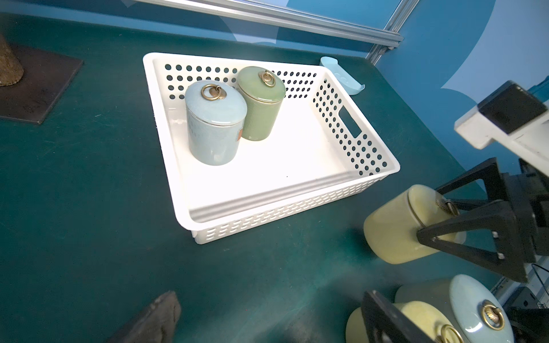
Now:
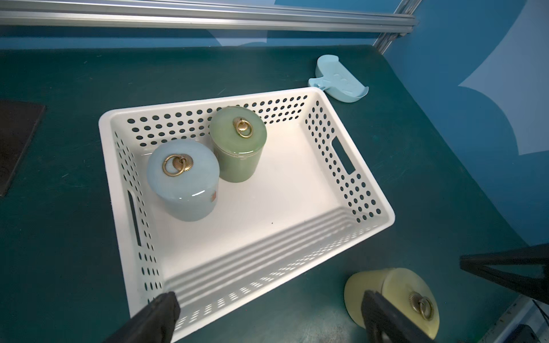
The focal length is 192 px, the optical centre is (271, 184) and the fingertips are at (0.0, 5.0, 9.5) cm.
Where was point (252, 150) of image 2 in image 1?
[274, 99]
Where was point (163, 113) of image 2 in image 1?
[196, 64]
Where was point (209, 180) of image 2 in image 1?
[239, 111]
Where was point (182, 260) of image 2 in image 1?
[205, 197]
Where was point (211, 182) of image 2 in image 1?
[239, 116]
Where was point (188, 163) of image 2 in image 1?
[222, 93]
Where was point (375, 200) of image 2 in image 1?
[381, 154]
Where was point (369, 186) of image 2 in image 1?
[375, 143]
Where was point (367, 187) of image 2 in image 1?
[374, 144]
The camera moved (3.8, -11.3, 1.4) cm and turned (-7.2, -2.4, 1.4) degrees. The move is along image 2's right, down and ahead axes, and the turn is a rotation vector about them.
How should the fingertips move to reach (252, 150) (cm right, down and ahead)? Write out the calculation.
Same point in image 1: (274, 99)
Lens distortion: small
Without the rotation = (274, 99) rotated by (7.2, 2.4, -1.4) degrees = (280, 68)
Disparity in y = 68 - 150 = -82 px
Pixels from centre = 68 - 184 = -116 px
Depth = (focal length * move down - pixels from centre * move ahead) / disparity = (192 * (-11.3) - (-116) * 1.4) / (-82) = (-2169.6 - (-162.4)) / (-82) = -2007.2 / (-82) = 24.5 cm
Right of the camera ≈ -2.4 cm
Down from the camera ≈ -4.1 cm
From the fingertips = (right, down, depth) - fingertips = (-2.4, -4.1, 24.5) - (0.0, 5.0, 9.5) = (-2.4, -9.1, 15.0) cm
Between the fingers? no
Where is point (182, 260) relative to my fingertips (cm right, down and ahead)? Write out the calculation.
Same point in image 1: (205, 197)
Lens distortion: small
Without the rotation = (205, 197) rotated by (7.2, 2.4, -1.4) degrees = (214, 174)
Disparity in y = 174 - 260 = -86 px
Pixels from centre = 174 - 184 = -10 px
Depth = (focal length * move down - pixels from centre * move ahead) / disparity = (192 * (-11.3) - (-10) * 1.4) / (-86) = (-2169.6 - (-14)) / (-86) = -2155.6 / (-86) = 25.1 cm
Right of the camera ≈ -11.5 cm
Down from the camera ≈ 9.2 cm
From the fingertips = (right, down, depth) - fingertips = (-11.5, 9.2, 25.1) - (0.0, 5.0, 9.5) = (-11.5, 4.2, 15.6) cm
Between the fingers? no
